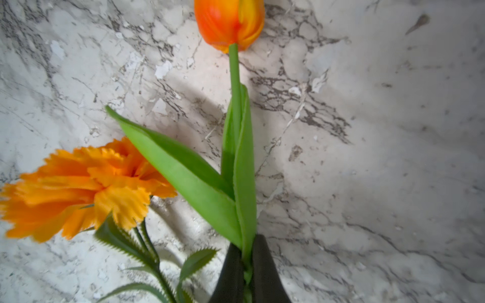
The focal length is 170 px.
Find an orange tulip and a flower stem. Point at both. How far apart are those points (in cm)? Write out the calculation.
Orange tulip: pixel (229, 20), depth ≈ 7.8 cm
Flower stem: pixel (233, 47), depth ≈ 8.4 cm
Gap across the image ≈ 0.8 cm
Depth gap = 8.4 − 7.8 = 0.6 cm
Total distance = √(gap across the image² + depth gap²) = √(0.8² + 0.6²) = 1.0 cm
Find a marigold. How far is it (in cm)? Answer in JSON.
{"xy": [90, 182], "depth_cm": 7.8}
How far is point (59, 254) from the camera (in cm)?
12.7
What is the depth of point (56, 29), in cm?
11.9
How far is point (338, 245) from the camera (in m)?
0.105
